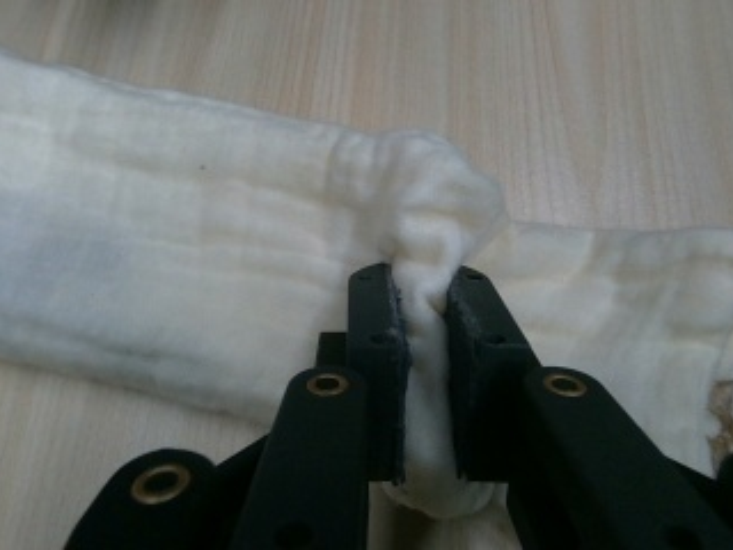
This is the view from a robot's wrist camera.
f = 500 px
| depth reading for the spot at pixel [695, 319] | 4 inches. |
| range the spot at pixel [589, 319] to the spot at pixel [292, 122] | 3 inches. |
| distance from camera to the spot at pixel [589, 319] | 4 inches. |
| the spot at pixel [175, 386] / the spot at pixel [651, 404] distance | 3 inches. |
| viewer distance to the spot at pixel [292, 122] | 4 inches. |
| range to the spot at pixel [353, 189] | 4 inches. |
